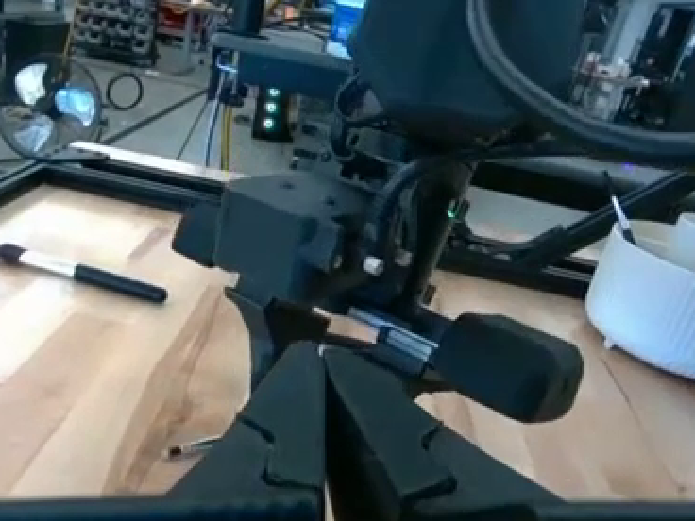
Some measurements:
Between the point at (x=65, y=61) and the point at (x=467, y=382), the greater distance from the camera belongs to the point at (x=65, y=61).
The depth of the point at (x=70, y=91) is 9 ft.
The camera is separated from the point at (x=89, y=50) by 15 ft.
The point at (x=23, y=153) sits 9 ft from the camera.
